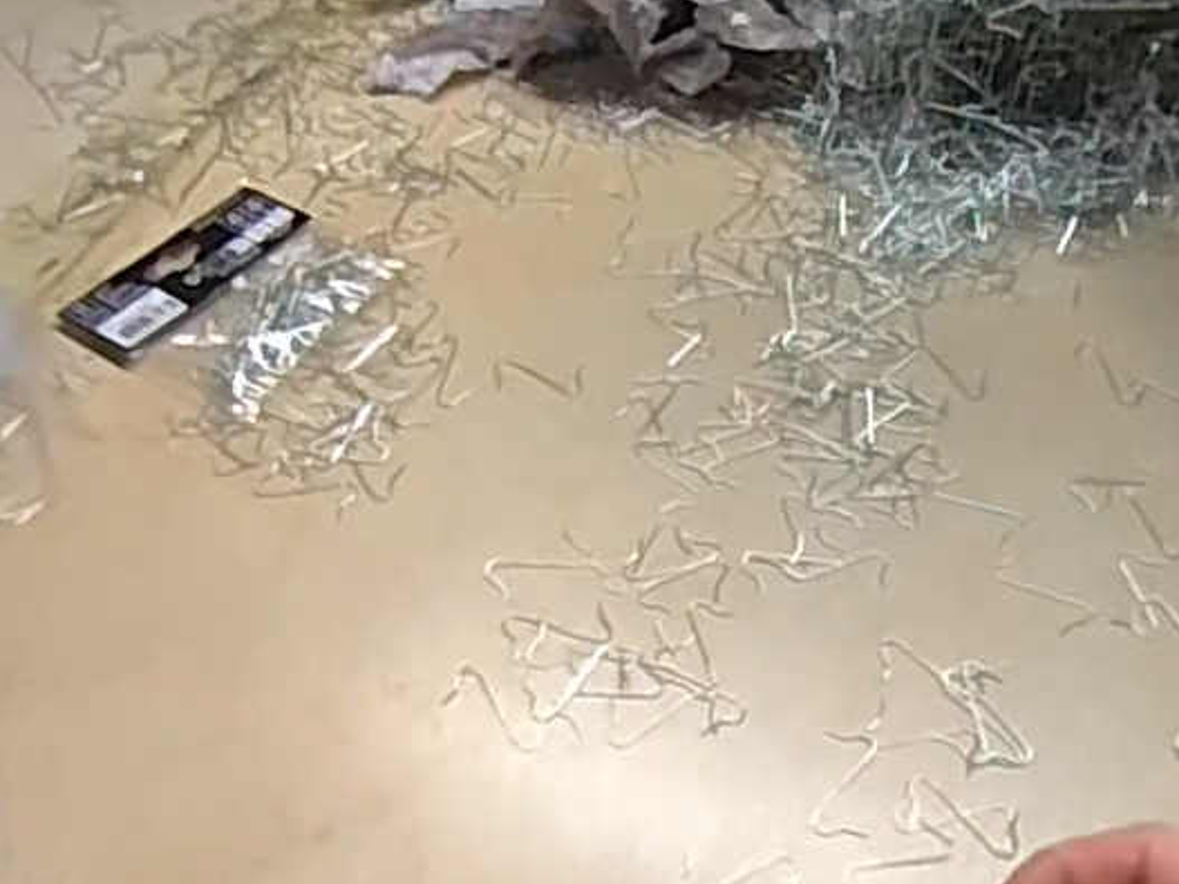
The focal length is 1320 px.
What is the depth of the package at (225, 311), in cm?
52.3
